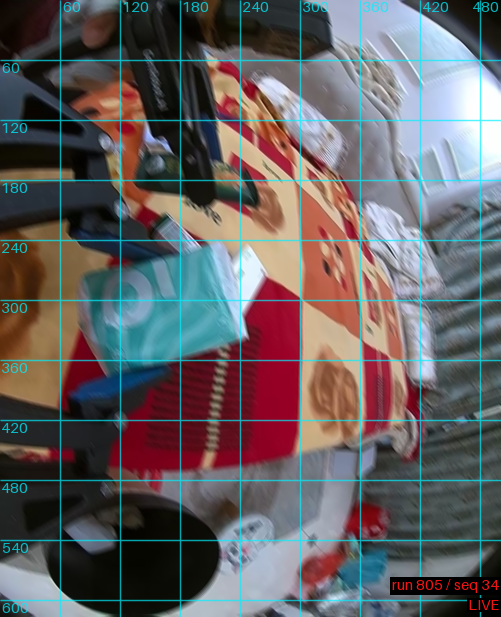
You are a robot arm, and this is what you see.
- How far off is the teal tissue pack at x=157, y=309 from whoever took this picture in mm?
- 102mm
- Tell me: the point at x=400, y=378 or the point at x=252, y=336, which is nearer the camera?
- The point at x=252, y=336
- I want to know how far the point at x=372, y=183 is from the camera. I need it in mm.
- 1288mm
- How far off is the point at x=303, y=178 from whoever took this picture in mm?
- 559mm
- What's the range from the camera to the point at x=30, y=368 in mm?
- 125mm
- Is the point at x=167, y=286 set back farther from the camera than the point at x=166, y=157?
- No
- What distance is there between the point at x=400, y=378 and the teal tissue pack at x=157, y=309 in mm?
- 982mm
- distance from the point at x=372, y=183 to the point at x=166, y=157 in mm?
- 1762mm
